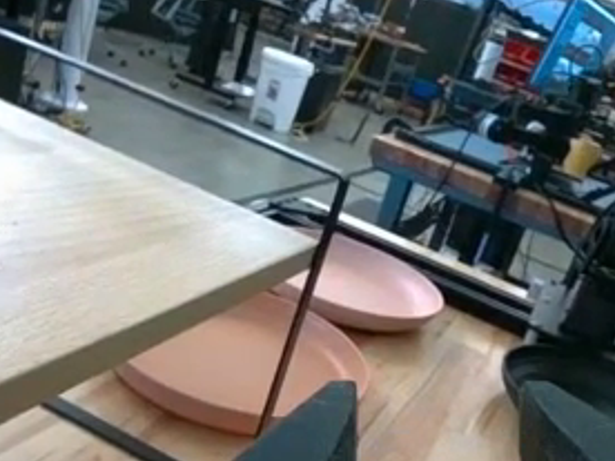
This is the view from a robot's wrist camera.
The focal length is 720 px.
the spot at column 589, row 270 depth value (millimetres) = 697
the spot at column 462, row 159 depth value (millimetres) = 1875
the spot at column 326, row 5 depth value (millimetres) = 4725
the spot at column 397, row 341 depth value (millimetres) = 626
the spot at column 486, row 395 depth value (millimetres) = 575
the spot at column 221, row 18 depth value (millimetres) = 4811
